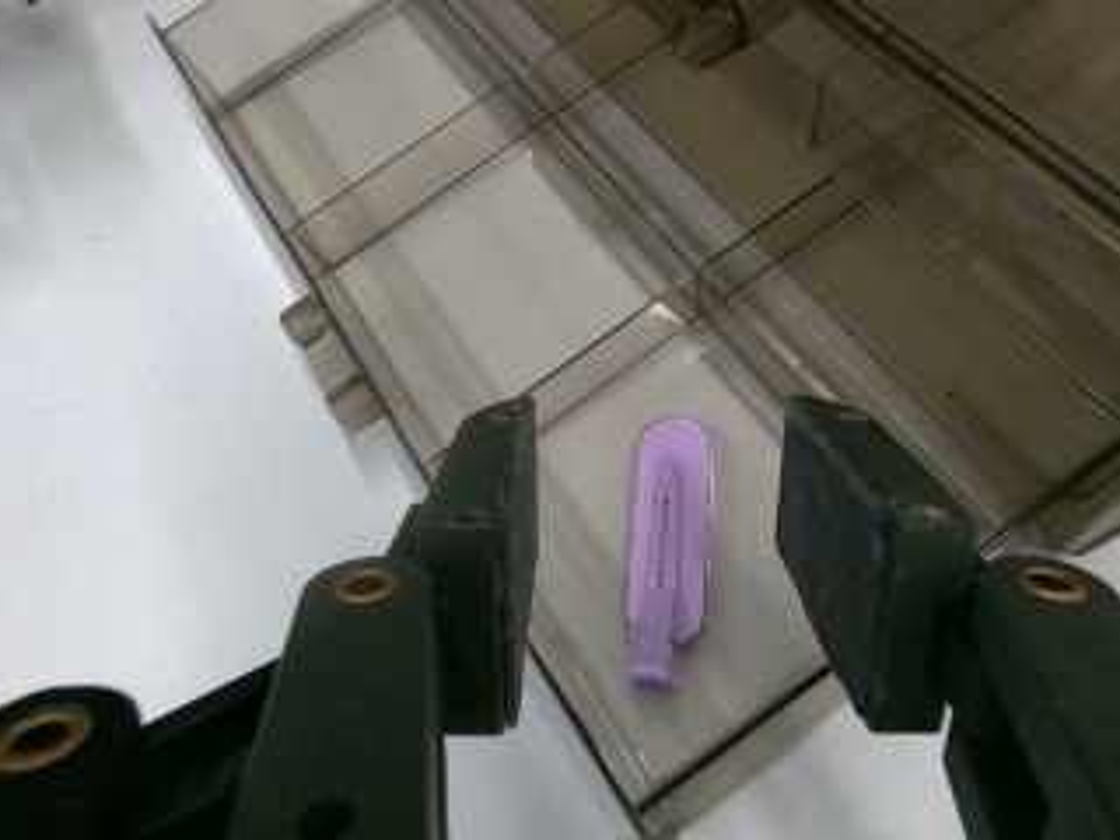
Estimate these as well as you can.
### Can u tell how long the small purple clip located at [670, 488] is
Round it. Reply in plain English.
About 5 cm, I think.

